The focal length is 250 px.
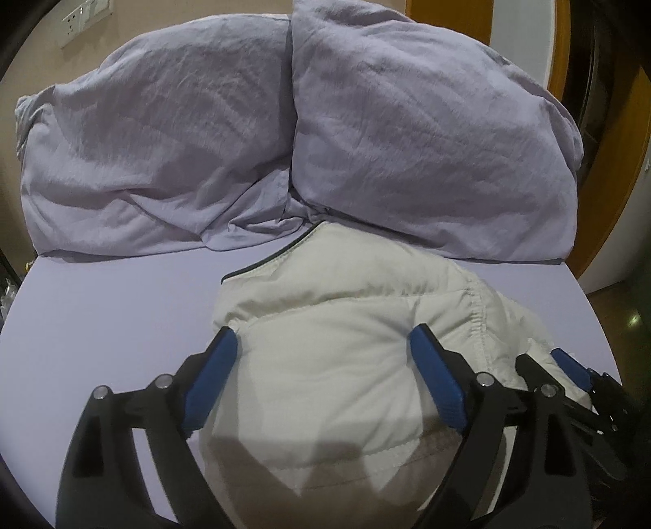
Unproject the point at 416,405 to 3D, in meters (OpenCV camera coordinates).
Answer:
(0.039, 0.060, 0.090)

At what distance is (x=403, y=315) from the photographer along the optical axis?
0.115 meters

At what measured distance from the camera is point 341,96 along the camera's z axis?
0.762 ft

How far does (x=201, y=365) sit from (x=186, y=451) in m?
0.039

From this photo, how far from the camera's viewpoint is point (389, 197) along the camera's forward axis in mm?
287

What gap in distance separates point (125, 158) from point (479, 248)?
0.510 m

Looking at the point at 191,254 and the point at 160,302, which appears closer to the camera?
the point at 160,302

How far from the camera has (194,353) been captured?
0.644 ft

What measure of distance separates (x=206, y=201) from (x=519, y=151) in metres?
0.422

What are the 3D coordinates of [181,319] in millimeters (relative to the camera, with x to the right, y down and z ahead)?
(-143, 54, 217)

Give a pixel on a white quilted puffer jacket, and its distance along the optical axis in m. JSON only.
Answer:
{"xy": [325, 325], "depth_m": 0.109}

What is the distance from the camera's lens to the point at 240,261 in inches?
11.84

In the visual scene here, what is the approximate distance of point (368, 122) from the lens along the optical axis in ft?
0.787

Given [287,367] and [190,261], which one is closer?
[287,367]

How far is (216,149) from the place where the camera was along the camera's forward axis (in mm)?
260

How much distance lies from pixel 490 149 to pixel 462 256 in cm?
15.8

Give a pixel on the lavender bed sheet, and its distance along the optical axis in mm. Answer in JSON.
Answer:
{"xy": [114, 300], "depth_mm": 216}

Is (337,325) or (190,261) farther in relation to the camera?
(190,261)

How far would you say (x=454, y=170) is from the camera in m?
0.250
